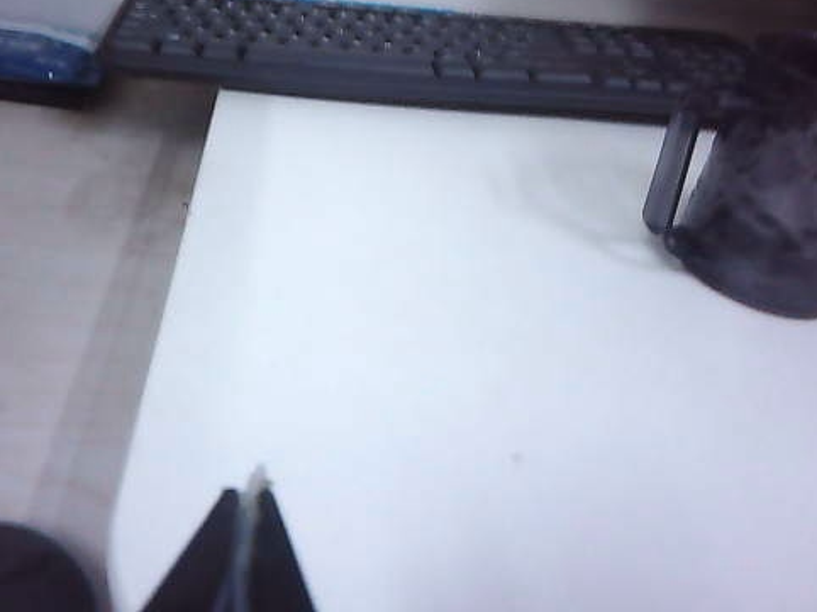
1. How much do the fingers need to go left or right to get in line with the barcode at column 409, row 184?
I'd need a view that shows the barcode, and this one doesn't.
